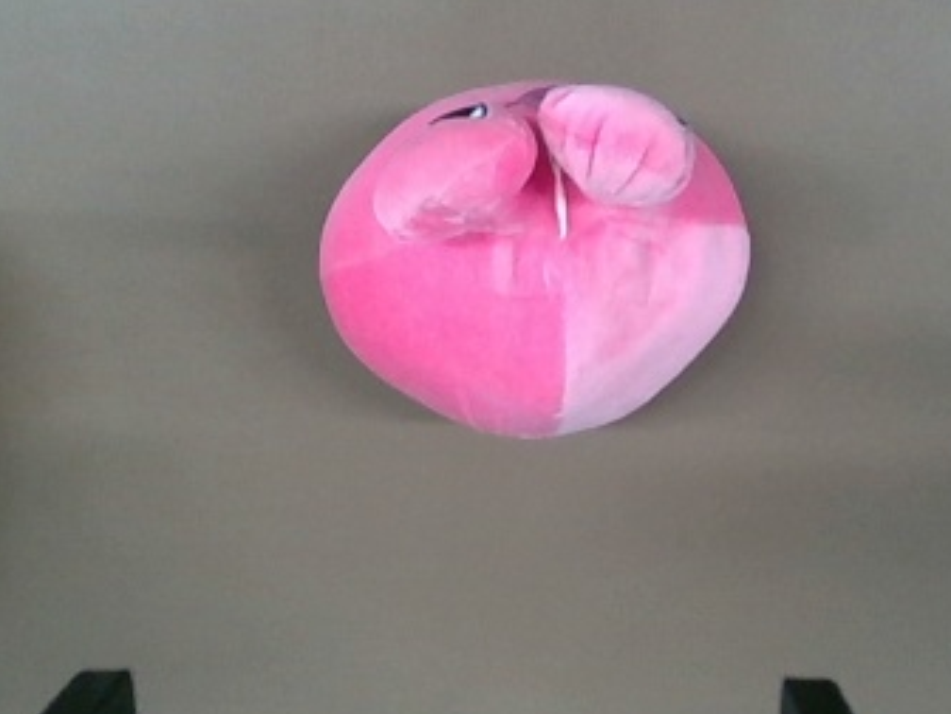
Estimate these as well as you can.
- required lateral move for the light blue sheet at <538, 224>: Not in the image.
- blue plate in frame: N.
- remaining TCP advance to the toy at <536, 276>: 9.7 inches.
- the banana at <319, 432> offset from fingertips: Not in frame.
